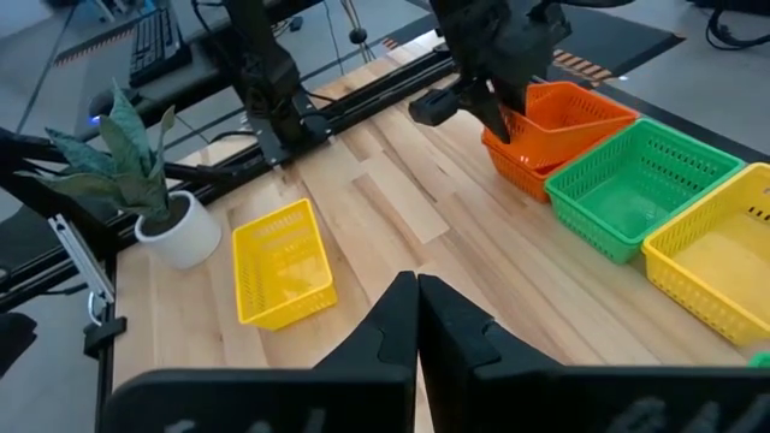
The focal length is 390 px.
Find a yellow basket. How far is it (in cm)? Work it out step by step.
Position in the image: (284, 288)
Edges: (236, 280), (325, 253)
Apparent size = √((325 - 236)² + (280 - 253)²) = 93 px
True size ≈ 11.9 cm
Distance = focal length · true size / apparent size = 390 · 11.9 / 93 = 49.9 cm
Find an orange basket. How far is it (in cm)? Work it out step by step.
Position in the image: (579, 131)
Edges: (503, 176), (593, 92)
Apparent size = √((593 - 503)² + (176 - 92)²) = 123 px
True size ≈ 15.2 cm
Distance = focal length · true size / apparent size = 390 · 15.2 / 123 = 48.2 cm
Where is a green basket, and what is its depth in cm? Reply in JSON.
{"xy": [647, 172], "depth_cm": 46.9}
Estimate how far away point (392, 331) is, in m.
0.070
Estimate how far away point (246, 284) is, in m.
0.474
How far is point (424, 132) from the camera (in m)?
0.649
